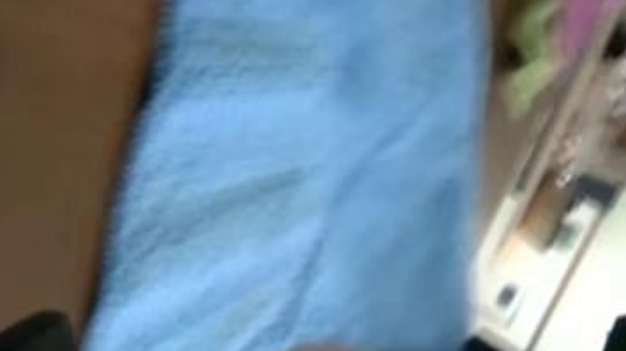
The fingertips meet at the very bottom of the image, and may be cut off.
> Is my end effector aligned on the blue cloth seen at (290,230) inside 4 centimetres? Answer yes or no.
no
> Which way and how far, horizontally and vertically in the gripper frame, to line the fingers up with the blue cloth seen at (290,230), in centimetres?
left 2, then down 9
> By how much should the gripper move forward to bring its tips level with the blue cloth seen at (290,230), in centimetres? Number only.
16
